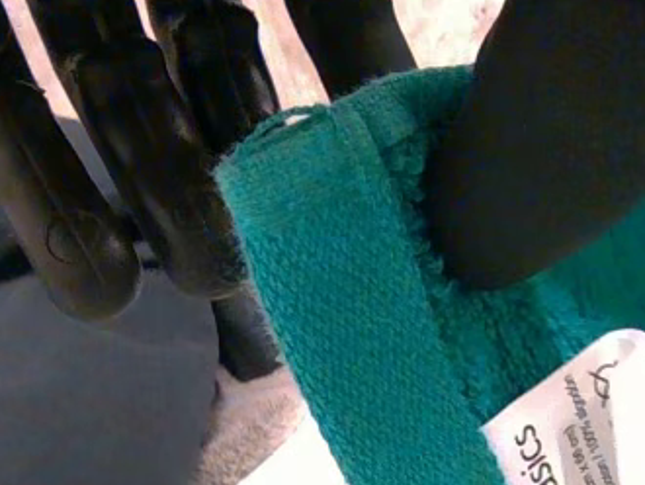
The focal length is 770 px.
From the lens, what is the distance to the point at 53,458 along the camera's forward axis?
9.58 inches

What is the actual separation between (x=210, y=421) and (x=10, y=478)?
0.113 meters

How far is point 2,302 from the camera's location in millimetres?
307

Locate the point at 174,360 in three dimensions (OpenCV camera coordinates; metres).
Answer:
(-0.060, 0.048, 0.307)

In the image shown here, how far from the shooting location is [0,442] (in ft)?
0.775

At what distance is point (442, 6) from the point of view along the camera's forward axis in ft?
2.413

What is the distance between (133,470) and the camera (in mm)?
264

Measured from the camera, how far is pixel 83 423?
25.9 centimetres

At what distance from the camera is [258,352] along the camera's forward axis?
0.373 meters

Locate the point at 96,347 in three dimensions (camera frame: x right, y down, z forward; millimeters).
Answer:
(-86, 40, 286)

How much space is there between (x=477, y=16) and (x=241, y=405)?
0.531 meters

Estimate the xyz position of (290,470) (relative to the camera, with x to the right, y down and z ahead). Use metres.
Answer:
(-0.013, 0.093, 0.308)

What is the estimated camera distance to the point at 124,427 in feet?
0.887

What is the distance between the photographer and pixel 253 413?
13.39 inches
